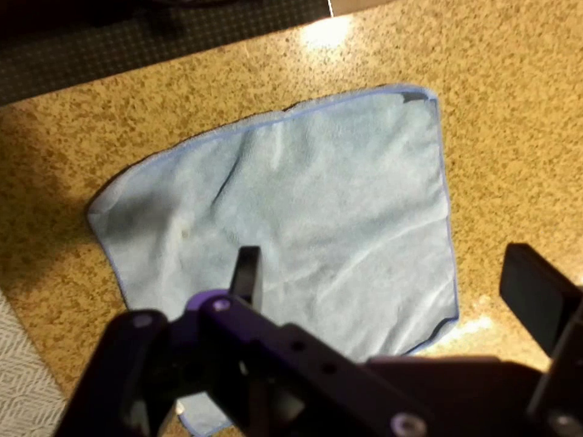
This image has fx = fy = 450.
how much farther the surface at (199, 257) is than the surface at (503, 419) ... 413 mm
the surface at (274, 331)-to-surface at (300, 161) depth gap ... 388 mm
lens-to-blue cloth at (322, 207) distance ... 507 mm
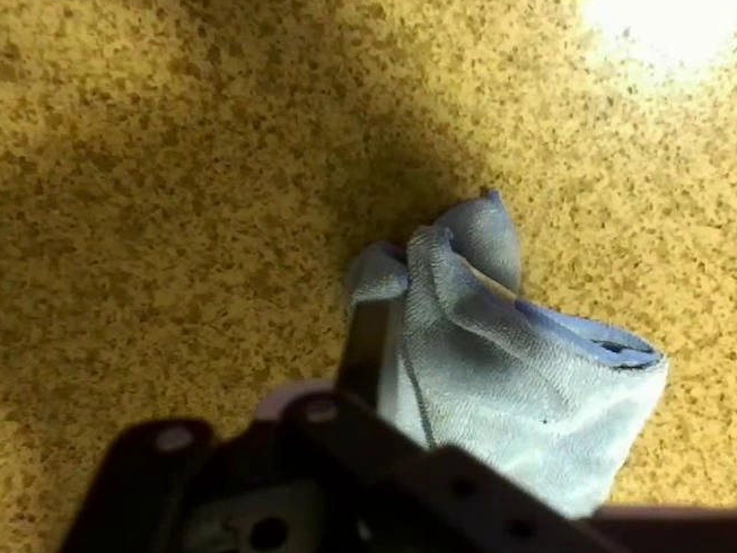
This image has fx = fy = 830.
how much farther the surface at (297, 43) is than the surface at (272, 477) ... 300 mm
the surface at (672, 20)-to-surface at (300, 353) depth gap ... 66 mm
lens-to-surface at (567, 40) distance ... 396 mm
